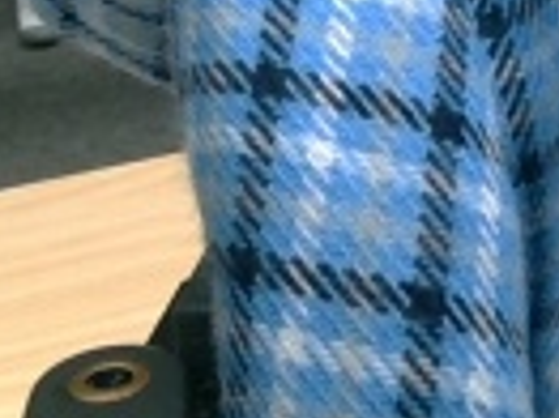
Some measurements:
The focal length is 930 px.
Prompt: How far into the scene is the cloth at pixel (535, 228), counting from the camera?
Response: Approximately 2.3 inches

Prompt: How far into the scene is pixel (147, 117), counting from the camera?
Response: Approximately 61.9 inches

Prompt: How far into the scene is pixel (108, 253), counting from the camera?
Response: Approximately 15.4 inches

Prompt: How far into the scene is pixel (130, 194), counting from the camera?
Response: Approximately 16.6 inches

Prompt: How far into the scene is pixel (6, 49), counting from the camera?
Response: Approximately 68.2 inches

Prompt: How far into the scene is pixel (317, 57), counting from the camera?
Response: Approximately 2.3 inches

